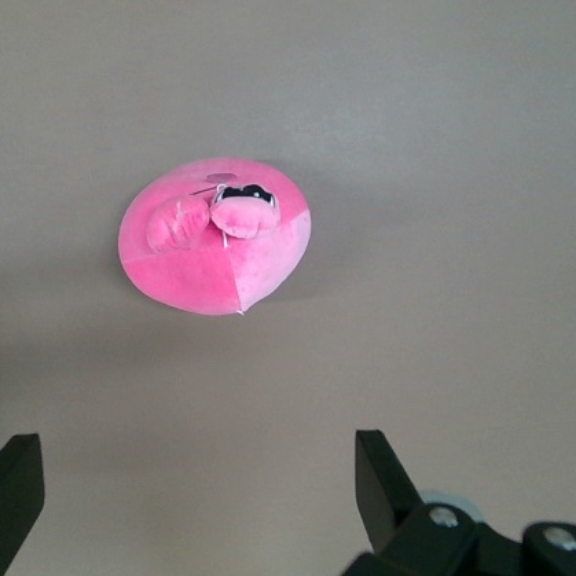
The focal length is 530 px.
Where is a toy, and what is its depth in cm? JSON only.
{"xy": [213, 233], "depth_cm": 43.7}
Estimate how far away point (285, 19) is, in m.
0.570
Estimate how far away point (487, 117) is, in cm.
58.0
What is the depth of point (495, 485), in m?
0.633
